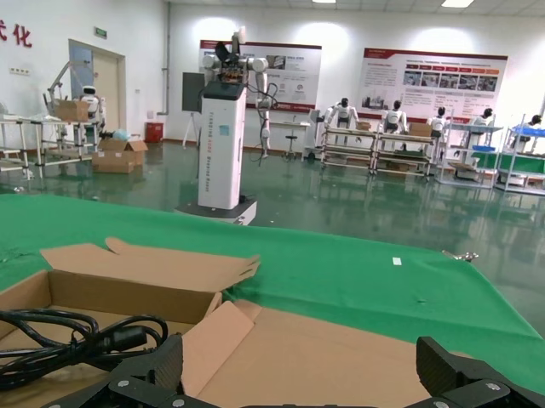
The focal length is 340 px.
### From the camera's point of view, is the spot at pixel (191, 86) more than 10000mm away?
Nope.

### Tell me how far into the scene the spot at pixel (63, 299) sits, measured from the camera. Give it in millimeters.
457mm.

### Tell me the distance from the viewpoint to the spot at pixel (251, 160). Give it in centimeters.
612.4cm.

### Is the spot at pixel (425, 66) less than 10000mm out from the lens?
Yep.

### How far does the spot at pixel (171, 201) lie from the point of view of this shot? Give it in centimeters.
371.4cm.

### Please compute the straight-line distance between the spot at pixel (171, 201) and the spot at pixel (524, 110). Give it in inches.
249.2in.

